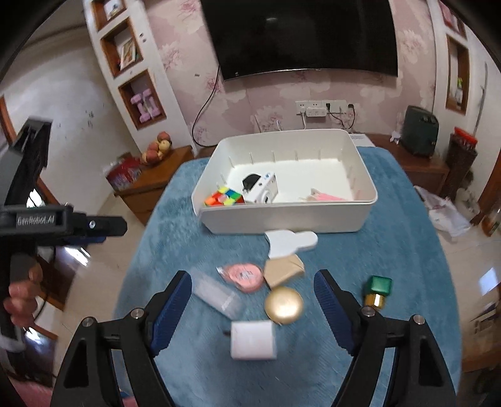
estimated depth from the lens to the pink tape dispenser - 0.281 m
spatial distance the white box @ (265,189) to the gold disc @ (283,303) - 0.204 m
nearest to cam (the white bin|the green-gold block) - the green-gold block
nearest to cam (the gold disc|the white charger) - the white charger
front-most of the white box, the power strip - the white box
